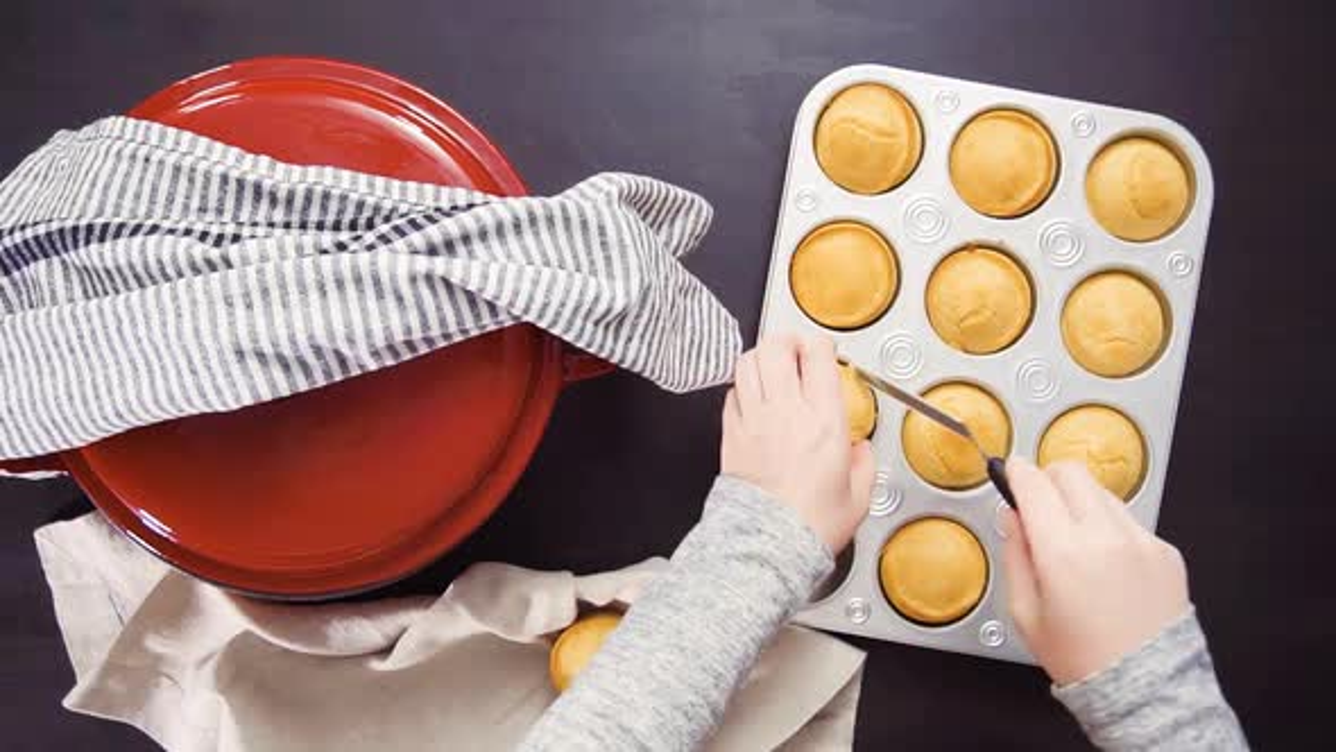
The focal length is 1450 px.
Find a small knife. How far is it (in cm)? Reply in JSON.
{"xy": [945, 422], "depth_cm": 83.8}
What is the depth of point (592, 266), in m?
0.735
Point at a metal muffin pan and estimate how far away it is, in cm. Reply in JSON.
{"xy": [1006, 370], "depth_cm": 88.2}
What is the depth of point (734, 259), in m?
0.955
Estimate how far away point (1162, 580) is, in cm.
74.3
